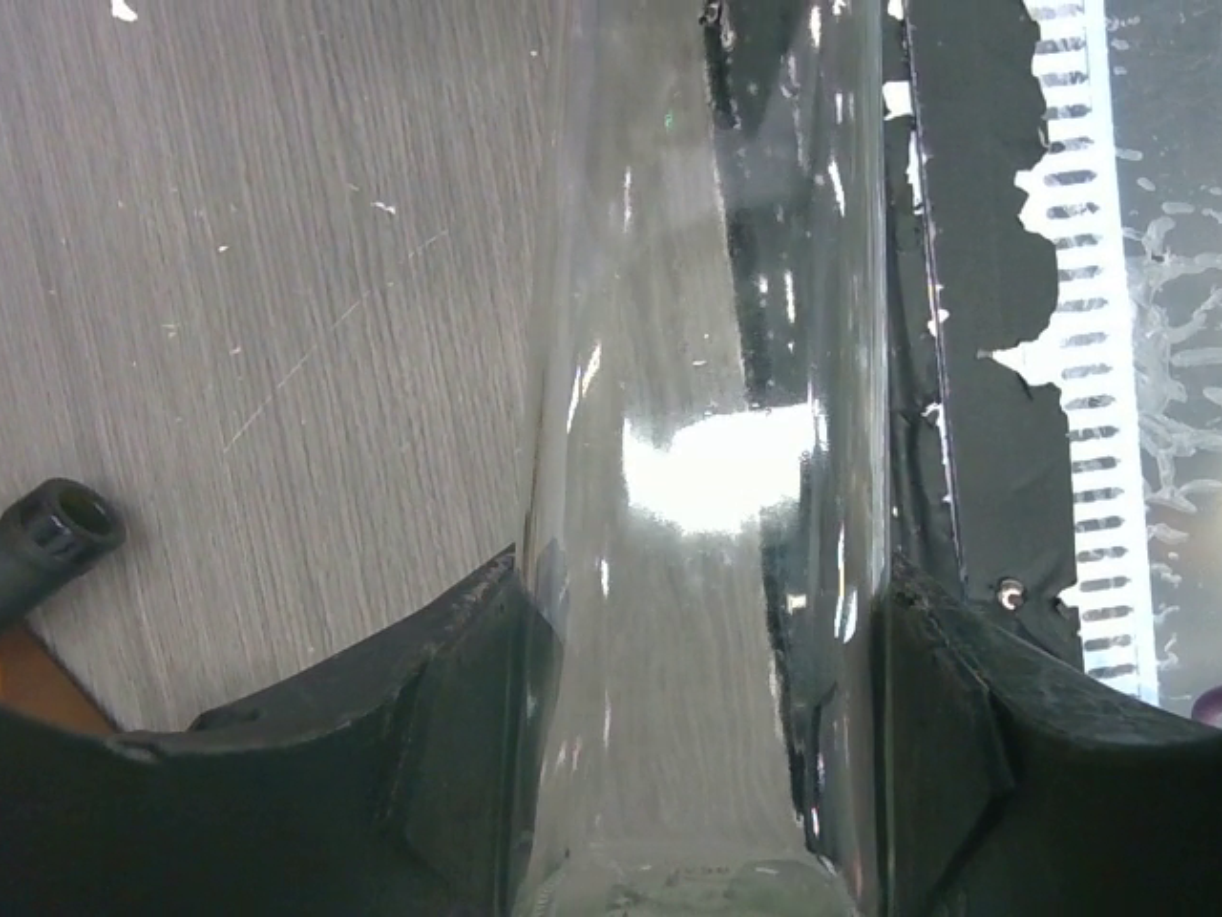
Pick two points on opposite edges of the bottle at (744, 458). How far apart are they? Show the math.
True size ≈ 12.4 cm
Edge pixels: (531, 458), (886, 458)
Size in the image = 886 − 531 = 355 px
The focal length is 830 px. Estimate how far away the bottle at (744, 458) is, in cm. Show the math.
Depth = focal length × true size ÷ size in the image = 830 × 12.4 ÷ 355 = 29.0 cm
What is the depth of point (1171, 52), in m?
0.275
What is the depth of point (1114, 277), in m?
0.282
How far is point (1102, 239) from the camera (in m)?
0.281
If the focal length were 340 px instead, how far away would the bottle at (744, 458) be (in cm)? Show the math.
Depth = focal length × true size ÷ size in the image = 340 × 12.4 ÷ 355 = 11.9 cm
